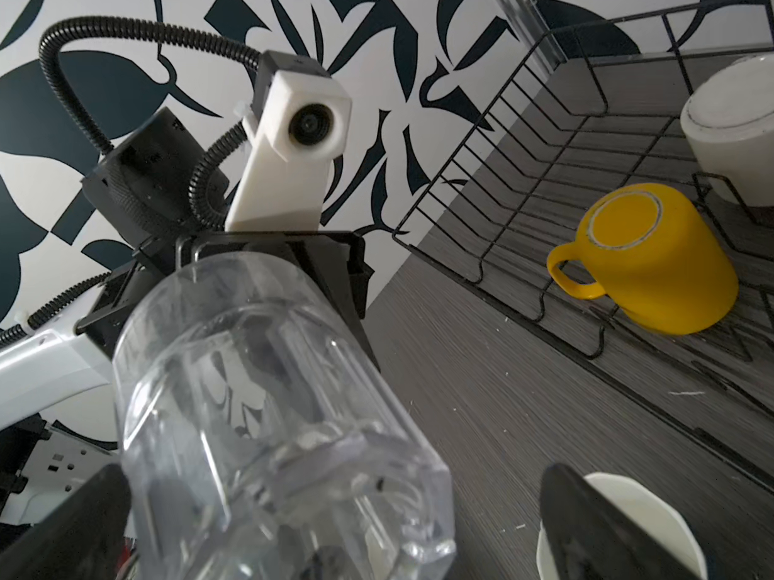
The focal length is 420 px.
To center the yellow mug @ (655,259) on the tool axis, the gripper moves 21.6 centimetres to the right and 5.3 centimetres down.
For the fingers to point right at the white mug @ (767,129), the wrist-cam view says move up.
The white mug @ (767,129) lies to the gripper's right.
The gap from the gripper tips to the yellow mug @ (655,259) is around 29.6 centimetres.
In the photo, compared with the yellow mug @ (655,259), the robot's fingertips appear lower.
